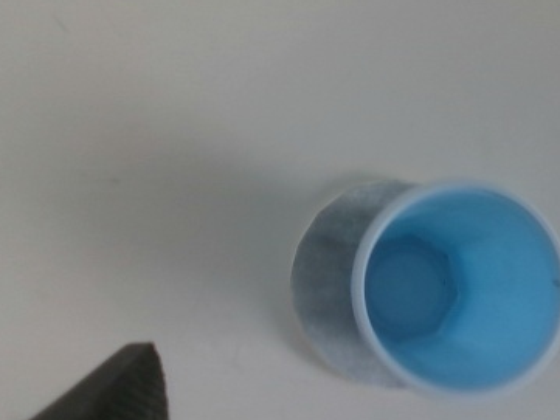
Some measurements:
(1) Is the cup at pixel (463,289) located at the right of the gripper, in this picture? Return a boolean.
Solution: true
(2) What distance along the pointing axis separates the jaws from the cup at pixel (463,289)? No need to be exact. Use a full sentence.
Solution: Only counting the approach direction, the cup at pixel (463,289) is forward of the fingertip plane by 15 cm.
